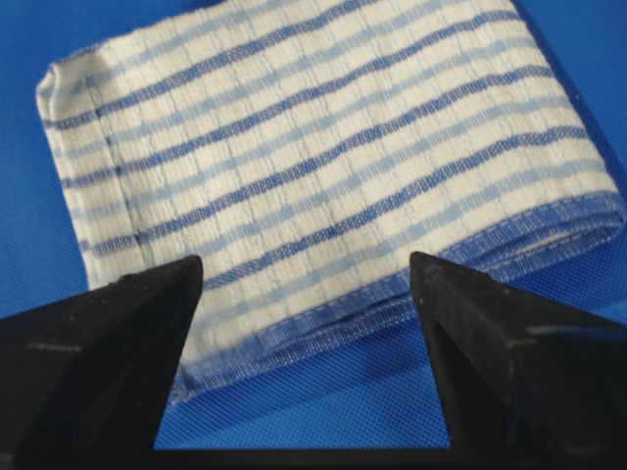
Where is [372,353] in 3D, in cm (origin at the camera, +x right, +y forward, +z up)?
(2.1, 21.5, -3.7)

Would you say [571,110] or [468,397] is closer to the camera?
[468,397]

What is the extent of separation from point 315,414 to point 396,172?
86 mm

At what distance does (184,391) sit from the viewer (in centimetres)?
21.0

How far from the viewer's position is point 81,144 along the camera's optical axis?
0.236 metres

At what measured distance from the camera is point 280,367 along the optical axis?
8.58 inches

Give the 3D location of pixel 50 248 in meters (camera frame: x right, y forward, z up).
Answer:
(-0.099, 0.244, -0.002)

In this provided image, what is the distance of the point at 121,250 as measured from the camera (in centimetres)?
22.4

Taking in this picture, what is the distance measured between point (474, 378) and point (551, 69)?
138mm

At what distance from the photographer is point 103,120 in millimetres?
239

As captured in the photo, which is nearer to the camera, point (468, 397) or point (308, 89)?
point (468, 397)

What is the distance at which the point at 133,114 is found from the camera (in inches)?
9.41

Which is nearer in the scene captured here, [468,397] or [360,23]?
[468,397]

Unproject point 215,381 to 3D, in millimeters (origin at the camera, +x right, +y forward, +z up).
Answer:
(-31, 211, -45)

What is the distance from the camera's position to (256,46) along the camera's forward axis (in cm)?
23.9

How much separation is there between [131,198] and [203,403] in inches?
3.05

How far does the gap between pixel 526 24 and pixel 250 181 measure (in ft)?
0.403

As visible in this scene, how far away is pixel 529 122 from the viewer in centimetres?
20.7

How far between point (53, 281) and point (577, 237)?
18.7cm

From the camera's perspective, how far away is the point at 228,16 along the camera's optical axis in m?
0.243

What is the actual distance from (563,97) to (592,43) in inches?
1.65
